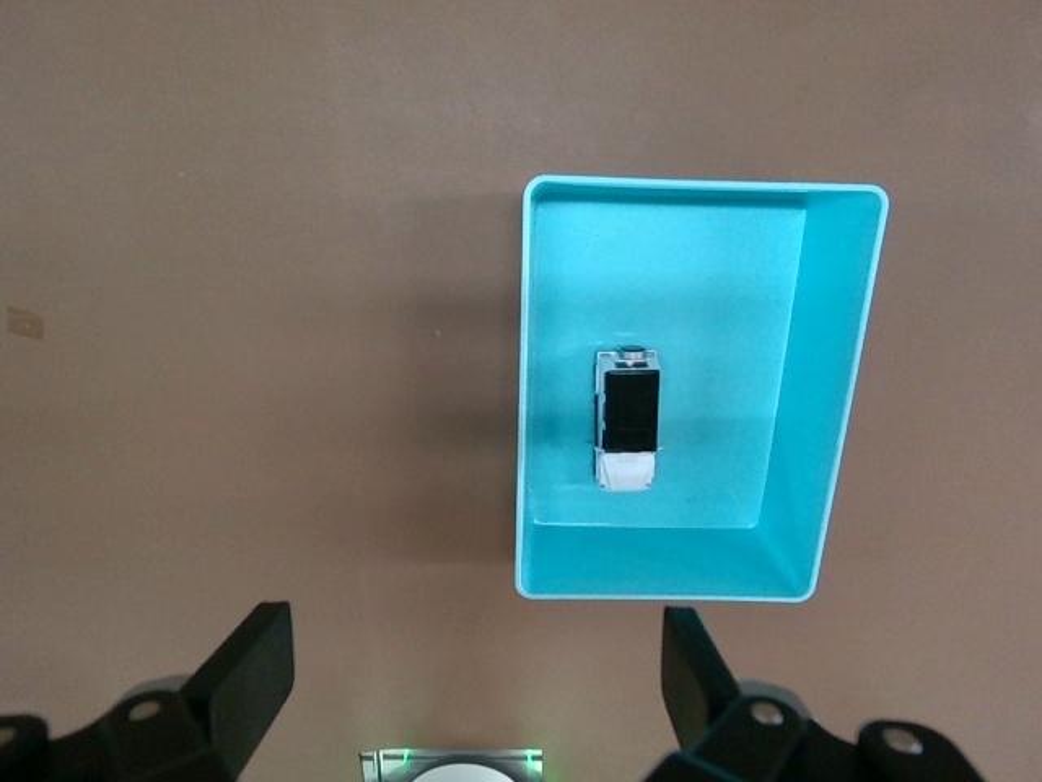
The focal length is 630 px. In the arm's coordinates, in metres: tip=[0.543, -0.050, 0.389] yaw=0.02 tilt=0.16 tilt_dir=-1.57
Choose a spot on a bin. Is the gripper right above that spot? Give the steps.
Bin: pixel (824, 393)
Going straight down, the gripper lands at: (508, 338)
Gap right in the image ≈ 0.242 m
Gap up in the image ≈ -0.031 m
Image right, in the arm's axes = (cos(yaw), sin(yaw)) = (cos(0.02), sin(0.02)) = (1.000, 0.020)
Image up, in the arm's axes = (-sin(yaw), cos(yaw)) = (-0.020, 1.000)
Move = gap right * image right + gap up * image up = 0.242 * (1.000, 0.020) + (-0.031) * (-0.020, 1.000) = (0.243, -0.026) m
Goal = tip + move = (0.543, -0.050) + (0.243, -0.026) = (0.786, -0.076) m
Distance to move = sqrt(0.243^2 + (-0.026)^2) = 0.244 m
Lined up (within 0.02 m)? 0.244 >= 0.02, so no
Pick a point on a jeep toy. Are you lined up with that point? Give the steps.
Jeep toy: pixel (626, 424)
Going straight down, the gripper lands at: (508, 338)
Gap right in the image ≈ 0.095 m
Gap up in the image ≈ -0.062 m
Image right, in the arm's axes = (cos(yaw), sin(yaw)) = (cos(0.02), sin(0.02)) = (1.000, 0.020)
Image up, in the arm's axes = (-sin(yaw), cos(yaw)) = (-0.020, 1.000)
Move = gap right * image right + gap up * image up = 0.095 * (1.000, 0.020) + (-0.062) * (-0.020, 1.000) = (0.096, -0.060) m
Goal = tip + move = (0.543, -0.050) + (0.096, -0.060) = (0.639, -0.110) m
Distance to move = sqrt(0.096^2 + (-0.060)^2) = 0.113 m
Lined up (within 0.02 m)? 0.113 >= 0.02, so no
